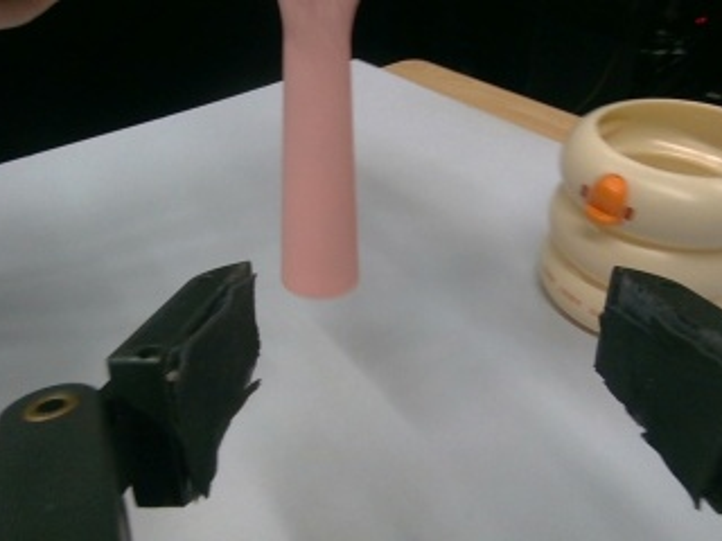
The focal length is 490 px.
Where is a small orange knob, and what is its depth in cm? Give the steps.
Position in the image: (605, 197)
Opposite edges: (604, 177), (609, 224)
Apparent size = √((609 - 604)² + (224 - 177)²) = 47 px
Real size ≈ 2.0 cm
Depth = focal length × real size / apparent size = 490 × 2.0 / 47 = 20.9 cm
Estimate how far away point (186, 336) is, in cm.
6.9
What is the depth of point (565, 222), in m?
0.245
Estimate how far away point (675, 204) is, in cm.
19.8
